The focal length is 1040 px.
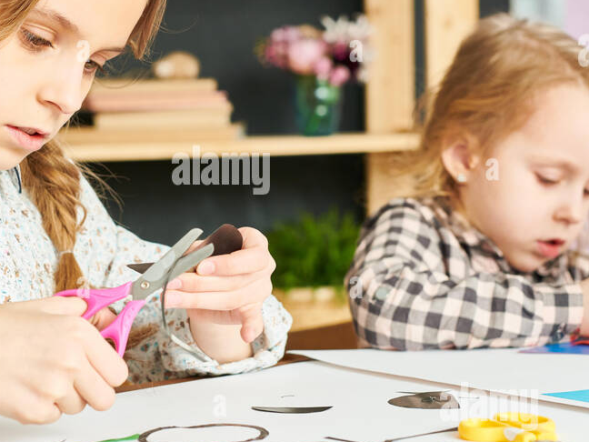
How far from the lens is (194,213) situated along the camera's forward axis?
2.35 m

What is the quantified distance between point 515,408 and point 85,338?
0.32 meters

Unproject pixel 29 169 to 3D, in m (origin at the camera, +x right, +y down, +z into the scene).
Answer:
(-0.29, -0.06, 1.14)

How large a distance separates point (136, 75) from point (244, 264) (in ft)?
4.21

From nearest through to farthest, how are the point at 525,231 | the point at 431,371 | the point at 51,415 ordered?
1. the point at 51,415
2. the point at 431,371
3. the point at 525,231

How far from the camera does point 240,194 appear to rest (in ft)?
7.75

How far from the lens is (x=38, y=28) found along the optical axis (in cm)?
86

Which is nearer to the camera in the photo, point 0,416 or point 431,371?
point 0,416

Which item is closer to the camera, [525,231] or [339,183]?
[525,231]

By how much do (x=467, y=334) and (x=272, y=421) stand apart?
471 millimetres

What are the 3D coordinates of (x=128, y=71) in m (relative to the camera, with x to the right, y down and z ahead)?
(-0.34, -0.31, 2.11)

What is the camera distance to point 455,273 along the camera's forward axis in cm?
135

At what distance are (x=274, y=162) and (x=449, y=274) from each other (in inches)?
41.8

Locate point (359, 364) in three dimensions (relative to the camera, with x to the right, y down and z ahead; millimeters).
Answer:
(59, 132, 963)

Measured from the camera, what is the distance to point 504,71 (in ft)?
4.68

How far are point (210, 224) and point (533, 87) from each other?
1110 mm

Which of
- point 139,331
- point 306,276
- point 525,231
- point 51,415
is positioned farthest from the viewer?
point 306,276

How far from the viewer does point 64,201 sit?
1138mm

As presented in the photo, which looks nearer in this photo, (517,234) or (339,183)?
(517,234)

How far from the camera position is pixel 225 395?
84 centimetres

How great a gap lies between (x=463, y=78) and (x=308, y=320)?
709 mm

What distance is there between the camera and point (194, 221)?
2345 mm

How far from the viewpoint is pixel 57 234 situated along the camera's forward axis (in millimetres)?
1120
